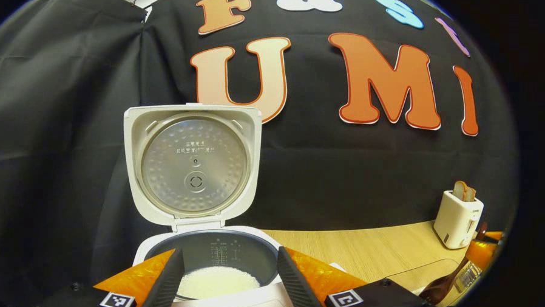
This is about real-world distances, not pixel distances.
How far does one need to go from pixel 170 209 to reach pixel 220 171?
0.398 ft

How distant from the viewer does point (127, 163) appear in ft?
0.790

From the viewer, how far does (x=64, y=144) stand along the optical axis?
32.5 cm

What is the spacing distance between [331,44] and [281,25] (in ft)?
0.541

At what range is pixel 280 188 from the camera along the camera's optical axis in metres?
0.554

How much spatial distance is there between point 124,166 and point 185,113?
47.1cm

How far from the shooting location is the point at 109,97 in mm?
497

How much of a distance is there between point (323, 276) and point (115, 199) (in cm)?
68.2

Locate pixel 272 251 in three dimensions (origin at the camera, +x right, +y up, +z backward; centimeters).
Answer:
(0.8, -16.3, -25.7)

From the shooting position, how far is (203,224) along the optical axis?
331mm

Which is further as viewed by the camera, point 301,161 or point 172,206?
point 301,161

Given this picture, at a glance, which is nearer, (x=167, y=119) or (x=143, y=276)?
(x=143, y=276)

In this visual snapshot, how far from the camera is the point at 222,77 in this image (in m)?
0.532

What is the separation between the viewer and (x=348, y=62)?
0.438 m

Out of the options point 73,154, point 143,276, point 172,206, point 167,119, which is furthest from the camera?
point 73,154

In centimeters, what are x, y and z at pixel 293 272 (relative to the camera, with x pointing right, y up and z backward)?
(1.8, -8.2, -10.0)

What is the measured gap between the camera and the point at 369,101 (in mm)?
447

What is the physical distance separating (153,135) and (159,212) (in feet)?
0.514

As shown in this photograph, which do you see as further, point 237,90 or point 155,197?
point 237,90

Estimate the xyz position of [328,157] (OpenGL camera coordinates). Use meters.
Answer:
(0.154, -0.009, -0.515)

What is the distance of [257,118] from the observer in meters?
0.331

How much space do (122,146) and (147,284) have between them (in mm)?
675

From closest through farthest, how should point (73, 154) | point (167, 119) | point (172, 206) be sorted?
point (167, 119) < point (172, 206) < point (73, 154)
